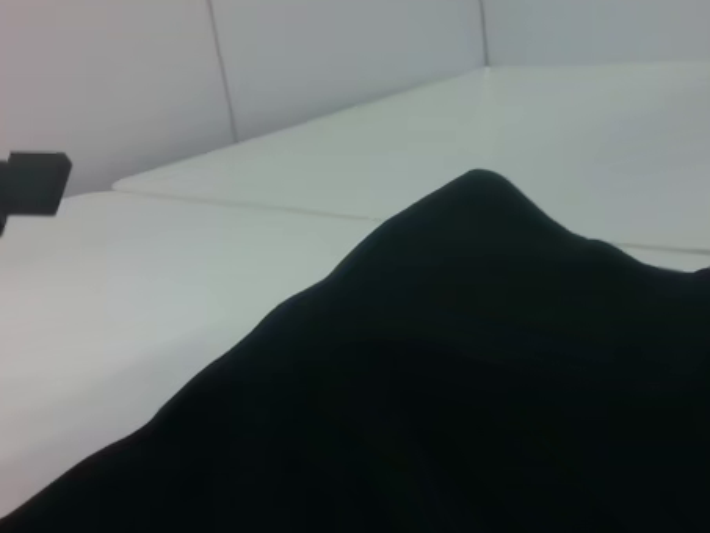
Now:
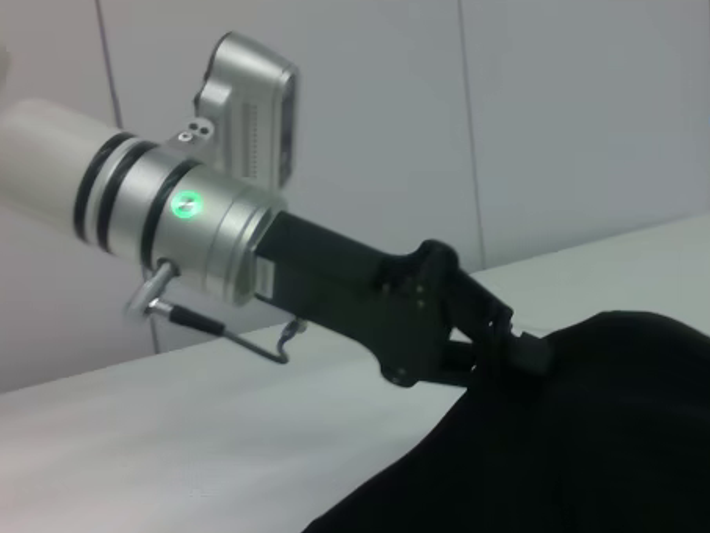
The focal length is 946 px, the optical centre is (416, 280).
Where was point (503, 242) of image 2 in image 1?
[257, 111]
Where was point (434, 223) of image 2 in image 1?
[174, 93]
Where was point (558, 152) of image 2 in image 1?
[311, 8]
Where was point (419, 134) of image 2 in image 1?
out of view
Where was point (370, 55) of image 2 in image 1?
out of view
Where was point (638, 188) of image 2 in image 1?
[402, 47]
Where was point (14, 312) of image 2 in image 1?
out of view
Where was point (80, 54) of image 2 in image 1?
out of view
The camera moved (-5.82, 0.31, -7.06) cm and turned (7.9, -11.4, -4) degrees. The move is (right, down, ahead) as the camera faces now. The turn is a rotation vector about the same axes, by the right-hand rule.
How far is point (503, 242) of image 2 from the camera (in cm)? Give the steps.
Same point in image 1: (257, 111)
Lens distortion: small
With the camera's turn undone = (257, 111) rotated by (-7.9, 11.4, 4) degrees = (455, 241)
Shift in x = 455 - 503 = -48 px
Pixels from centre = 455 - 416 = 39 px
Depth = (focal length * move right - pixels from centre * move ahead) / shift = (946 * (-5.82) - 39 * (-7.06)) / (-48) = (-5505.72 - (-275.34)) / (-48) = -5230.38 / (-48) = 109.0 cm
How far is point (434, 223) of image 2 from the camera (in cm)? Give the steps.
Same point in image 1: (174, 93)
Lens distortion: small
With the camera's turn undone = (174, 93) rotated by (-7.9, 11.4, 4) degrees = (378, 220)
Shift in x = 378 - 434 = -56 px
Pixels from centre = 378 - 416 = -38 px
Depth = (focal length * move right - pixels from centre * move ahead) / shift = (946 * (-5.82) - (-38) * (-7.06)) / (-56) = (-5505.72 - 268.28) / (-56) = -5774 / (-56) = 103.1 cm
